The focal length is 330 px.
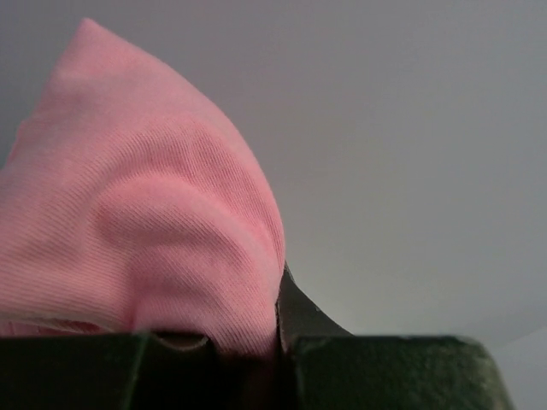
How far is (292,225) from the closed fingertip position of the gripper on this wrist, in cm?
25.5

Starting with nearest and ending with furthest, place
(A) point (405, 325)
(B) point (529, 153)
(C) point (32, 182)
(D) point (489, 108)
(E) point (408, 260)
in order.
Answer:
(C) point (32, 182)
(D) point (489, 108)
(B) point (529, 153)
(E) point (408, 260)
(A) point (405, 325)

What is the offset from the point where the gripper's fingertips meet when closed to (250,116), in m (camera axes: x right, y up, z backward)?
(-0.017, 0.104, -0.143)

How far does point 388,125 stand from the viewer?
1.079ft

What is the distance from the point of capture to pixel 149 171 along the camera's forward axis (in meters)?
0.086

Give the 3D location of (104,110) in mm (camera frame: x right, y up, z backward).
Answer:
(-45, 25, -84)

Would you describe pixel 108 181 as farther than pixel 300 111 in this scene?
No

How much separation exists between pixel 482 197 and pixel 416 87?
0.228 meters

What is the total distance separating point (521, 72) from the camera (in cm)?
31.3

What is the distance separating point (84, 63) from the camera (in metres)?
0.088

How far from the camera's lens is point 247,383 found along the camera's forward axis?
75mm

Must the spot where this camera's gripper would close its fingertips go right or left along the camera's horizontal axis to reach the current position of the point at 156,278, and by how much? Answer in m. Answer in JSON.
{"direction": "left", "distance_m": 0.021}

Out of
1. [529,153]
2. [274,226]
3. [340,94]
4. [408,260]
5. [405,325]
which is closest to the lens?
[274,226]

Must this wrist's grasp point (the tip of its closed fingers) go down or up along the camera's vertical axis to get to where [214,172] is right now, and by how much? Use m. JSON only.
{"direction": "up", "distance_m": 0.034}

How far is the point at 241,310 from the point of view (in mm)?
73

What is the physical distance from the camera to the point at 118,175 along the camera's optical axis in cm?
8.3

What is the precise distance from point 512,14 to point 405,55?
9.0 cm

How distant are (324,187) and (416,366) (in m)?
0.338

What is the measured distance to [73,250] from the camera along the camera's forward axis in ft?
0.255

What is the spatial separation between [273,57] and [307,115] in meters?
0.061

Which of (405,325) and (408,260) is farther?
(405,325)

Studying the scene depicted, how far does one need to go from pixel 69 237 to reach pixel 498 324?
3.110 ft

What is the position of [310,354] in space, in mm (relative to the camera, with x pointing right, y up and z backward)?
(3, -15, -34)

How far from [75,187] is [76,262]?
18 millimetres

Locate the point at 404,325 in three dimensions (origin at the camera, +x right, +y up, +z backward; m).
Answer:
(0.259, -0.242, -0.684)

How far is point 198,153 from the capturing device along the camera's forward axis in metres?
0.089

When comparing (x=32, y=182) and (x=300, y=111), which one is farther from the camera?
(x=300, y=111)
